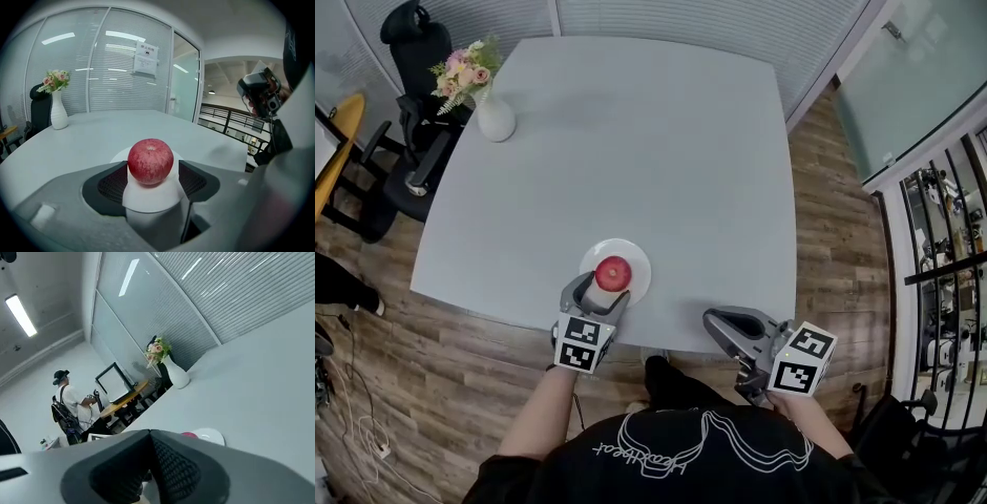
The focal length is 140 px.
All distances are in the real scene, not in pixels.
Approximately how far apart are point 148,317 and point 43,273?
2689 millimetres

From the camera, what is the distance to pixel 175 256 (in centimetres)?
81.8

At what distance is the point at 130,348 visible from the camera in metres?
2.18

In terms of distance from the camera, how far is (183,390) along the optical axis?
76.1cm

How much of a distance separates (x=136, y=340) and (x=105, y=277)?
1020mm

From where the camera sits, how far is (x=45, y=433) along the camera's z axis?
303.2cm

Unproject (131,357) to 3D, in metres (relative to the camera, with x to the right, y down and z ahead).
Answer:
(-0.455, -0.365, 2.362)

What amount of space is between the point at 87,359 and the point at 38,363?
1.52 m

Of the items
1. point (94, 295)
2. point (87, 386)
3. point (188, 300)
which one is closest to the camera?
point (188, 300)

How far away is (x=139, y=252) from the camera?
973 millimetres

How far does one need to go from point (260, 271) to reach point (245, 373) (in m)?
0.65

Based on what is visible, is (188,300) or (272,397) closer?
(272,397)

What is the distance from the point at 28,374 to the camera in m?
3.12

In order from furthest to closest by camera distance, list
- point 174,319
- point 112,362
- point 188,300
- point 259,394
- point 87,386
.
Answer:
point 87,386, point 112,362, point 174,319, point 188,300, point 259,394

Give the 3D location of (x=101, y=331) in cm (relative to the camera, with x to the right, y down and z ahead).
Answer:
(-118.5, -96.9, 267.2)

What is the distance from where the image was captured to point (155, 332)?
153.9cm

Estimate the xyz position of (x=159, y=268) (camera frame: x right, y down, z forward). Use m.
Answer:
(0.024, -0.930, 0.969)

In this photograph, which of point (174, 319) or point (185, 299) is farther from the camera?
point (174, 319)

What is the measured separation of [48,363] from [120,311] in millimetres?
3182

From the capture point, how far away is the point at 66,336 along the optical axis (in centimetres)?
334.6

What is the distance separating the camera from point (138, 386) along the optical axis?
2253mm

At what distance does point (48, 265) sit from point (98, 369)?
9.609 ft
